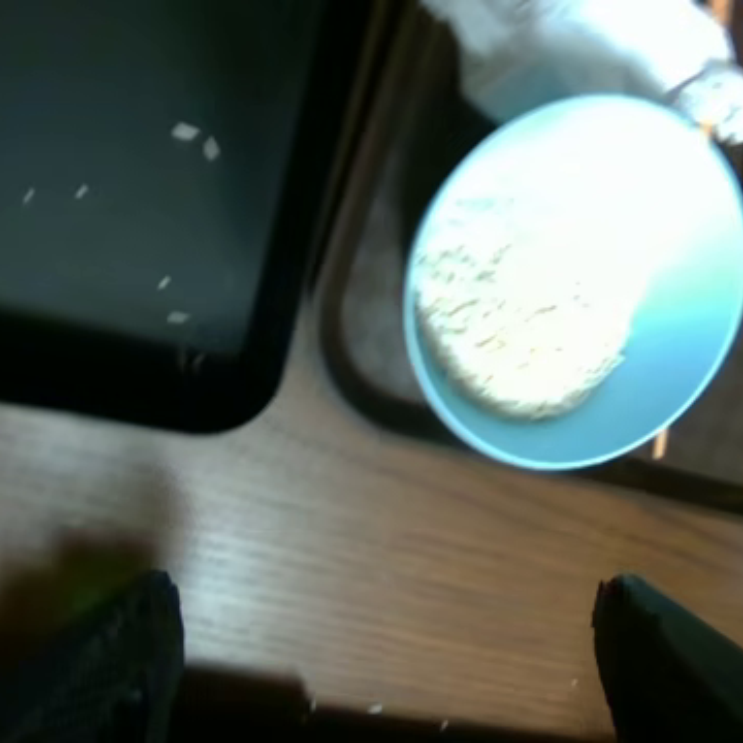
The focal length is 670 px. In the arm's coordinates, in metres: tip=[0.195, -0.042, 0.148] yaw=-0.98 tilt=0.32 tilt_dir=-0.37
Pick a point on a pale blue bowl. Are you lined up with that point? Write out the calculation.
Pale blue bowl: pixel (673, 186)
Going straight down, the gripper lands at: (271, 353)
Offset right in the picture ≈ 0.133 m
Offset up in the picture ≈ 0.058 m
Picture right, in the arm's axes = (cos(yaw), sin(yaw)) = (cos(-0.98), sin(-0.98)) = (0.557, -0.830)
Picture up, in the arm's axes = (-sin(yaw), cos(yaw)) = (0.830, 0.557)
Move = offset right × picture right + offset up × picture up = 0.133 × (0.557, -0.830) + 0.058 × (0.830, 0.557) = (0.122, -0.078) m
Goal = tip + move = (0.195, -0.042) + (0.122, -0.078) = (0.317, -0.120) m
Distance to move = √(0.122² + (-0.078)²) = 0.145 m
Lined up (within 0.02 m)? 0.145 ≥ 0.02, so no
